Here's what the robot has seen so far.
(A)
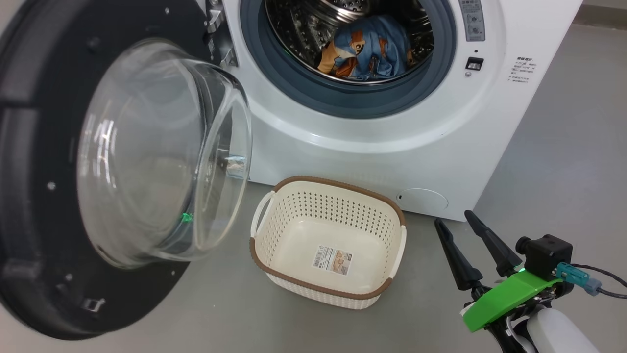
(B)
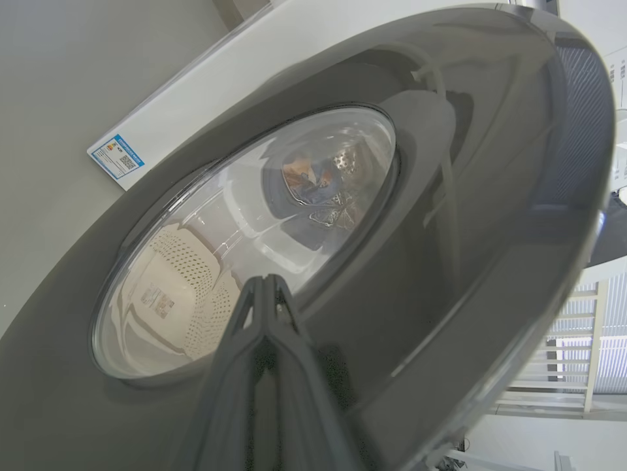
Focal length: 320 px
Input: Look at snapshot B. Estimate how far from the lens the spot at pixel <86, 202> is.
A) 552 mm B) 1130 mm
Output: A)
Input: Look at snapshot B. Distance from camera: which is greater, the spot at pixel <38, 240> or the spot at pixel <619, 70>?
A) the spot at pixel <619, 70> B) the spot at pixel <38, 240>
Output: B)
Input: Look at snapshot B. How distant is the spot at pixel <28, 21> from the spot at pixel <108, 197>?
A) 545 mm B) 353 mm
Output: B)
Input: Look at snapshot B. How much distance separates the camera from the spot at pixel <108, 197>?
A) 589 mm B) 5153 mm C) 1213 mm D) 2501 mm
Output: A)
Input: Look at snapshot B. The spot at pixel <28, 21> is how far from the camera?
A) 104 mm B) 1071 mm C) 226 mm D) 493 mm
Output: D)
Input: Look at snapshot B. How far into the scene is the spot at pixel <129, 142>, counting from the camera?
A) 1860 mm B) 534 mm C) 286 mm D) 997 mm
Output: B)
